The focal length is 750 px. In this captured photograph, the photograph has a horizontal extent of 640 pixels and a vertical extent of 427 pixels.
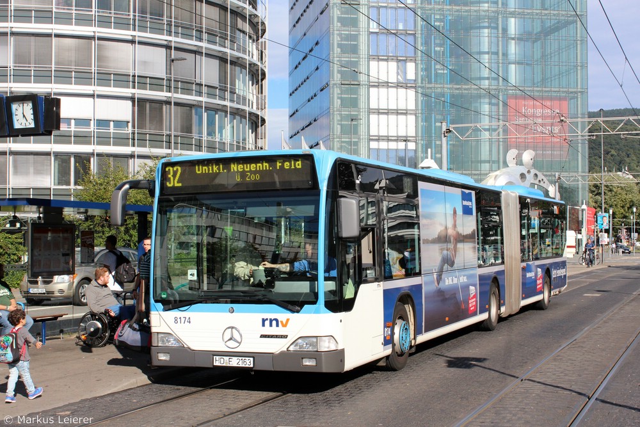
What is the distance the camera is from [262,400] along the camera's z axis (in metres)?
8.69

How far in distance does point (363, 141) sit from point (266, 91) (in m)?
13.7

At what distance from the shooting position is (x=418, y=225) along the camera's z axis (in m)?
11.4

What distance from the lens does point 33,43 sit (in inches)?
1681

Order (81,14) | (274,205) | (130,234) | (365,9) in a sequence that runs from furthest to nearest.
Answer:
(365,9) → (81,14) → (130,234) → (274,205)

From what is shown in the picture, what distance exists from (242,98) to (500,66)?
1133 inches

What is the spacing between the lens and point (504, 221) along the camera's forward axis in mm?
16594

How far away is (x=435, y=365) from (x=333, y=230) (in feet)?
11.4

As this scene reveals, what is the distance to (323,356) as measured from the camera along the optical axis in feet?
27.6

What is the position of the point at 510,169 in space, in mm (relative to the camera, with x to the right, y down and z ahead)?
(9880, -2258, 39156)

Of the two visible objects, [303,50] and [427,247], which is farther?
[303,50]

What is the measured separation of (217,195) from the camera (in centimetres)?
916

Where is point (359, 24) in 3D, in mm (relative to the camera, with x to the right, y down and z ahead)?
(3374, -16239, 64688)

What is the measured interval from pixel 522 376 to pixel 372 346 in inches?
83.2

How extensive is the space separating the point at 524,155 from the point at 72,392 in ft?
115

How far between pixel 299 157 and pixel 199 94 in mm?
38812

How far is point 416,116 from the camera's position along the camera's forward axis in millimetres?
67125

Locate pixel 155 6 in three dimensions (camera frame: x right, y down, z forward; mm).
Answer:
(-9837, -12387, 45219)

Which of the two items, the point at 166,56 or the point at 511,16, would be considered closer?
the point at 166,56

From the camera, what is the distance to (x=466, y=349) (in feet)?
41.5

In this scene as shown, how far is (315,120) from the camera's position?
7075 cm

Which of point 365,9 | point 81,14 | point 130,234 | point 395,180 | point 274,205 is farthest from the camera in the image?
point 365,9

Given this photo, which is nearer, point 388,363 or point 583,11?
point 388,363
